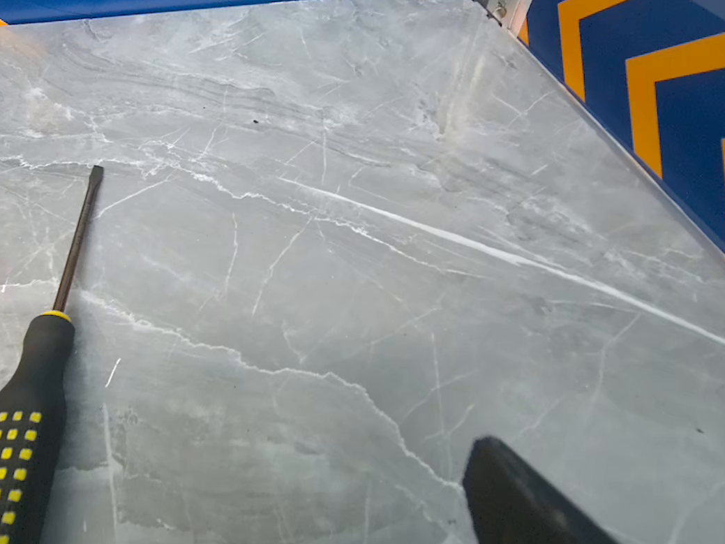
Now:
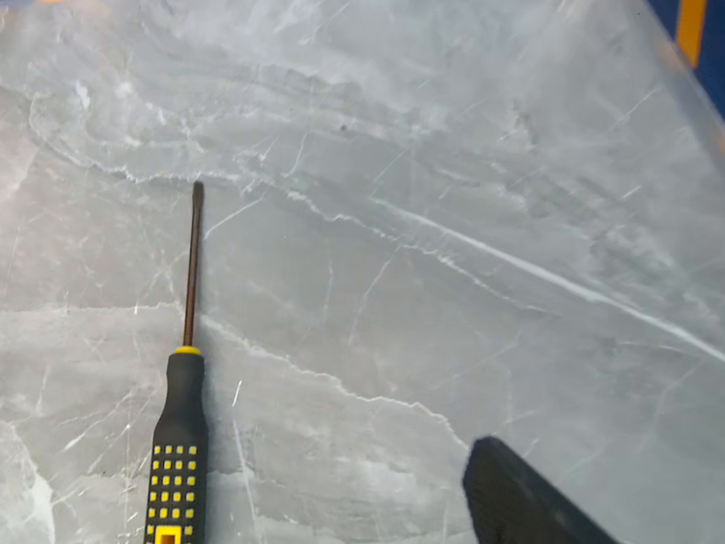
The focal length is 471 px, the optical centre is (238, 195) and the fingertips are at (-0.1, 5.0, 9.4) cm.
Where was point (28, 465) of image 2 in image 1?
out of view
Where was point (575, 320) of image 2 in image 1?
[499, 282]
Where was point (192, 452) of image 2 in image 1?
[33, 422]
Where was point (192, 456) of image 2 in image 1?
[32, 426]
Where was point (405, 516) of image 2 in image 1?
[316, 509]
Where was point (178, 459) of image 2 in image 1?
[12, 428]
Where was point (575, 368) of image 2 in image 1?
[505, 328]
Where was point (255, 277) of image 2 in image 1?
[149, 252]
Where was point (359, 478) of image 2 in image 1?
[258, 465]
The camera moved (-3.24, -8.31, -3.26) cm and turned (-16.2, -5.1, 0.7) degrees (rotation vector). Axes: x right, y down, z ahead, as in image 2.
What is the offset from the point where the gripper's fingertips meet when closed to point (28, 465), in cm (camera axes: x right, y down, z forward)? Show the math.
Match in image 1: out of view, so can't triangulate
Estimated depth ≈ 23.7 cm
Right of the camera ≈ -10.6 cm
Down from the camera ≈ 12.7 cm
From the fingertips = (right, down, depth) - fingertips = (-10.6, 12.7, 23.7) - (-0.1, 5.0, 9.4) = (-10.5, 7.7, 14.3) cm
Is that point where the fingertips would close? no
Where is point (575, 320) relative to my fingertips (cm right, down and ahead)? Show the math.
Match in image 1: (499, 282)
Lens distortion: small
With the camera's turn undone = (499, 282) rotated by (16.2, 5.1, -0.7) degrees = (554, 145)
Parallax in y = 145 - 320 = -175 px
Pixels from centre = 145 - 195 = -50 px
Depth = (focal length × move down - pixels from centre × move ahead) / parallax = (471 × (-8.31) - (-50) × (-3.26)) / (-175) = (-3914.01 - 163) / (-175) = -4077.01 / (-175) = 23.3 cm
Right of the camera ≈ 16.7 cm
Down from the camera ≈ 5.8 cm
From the fingertips = (right, down, depth) - fingertips = (16.7, 5.8, 23.3) - (-0.1, 5.0, 9.4) = (16.8, 0.8, 13.9) cm
Is that point where the fingertips would close? no
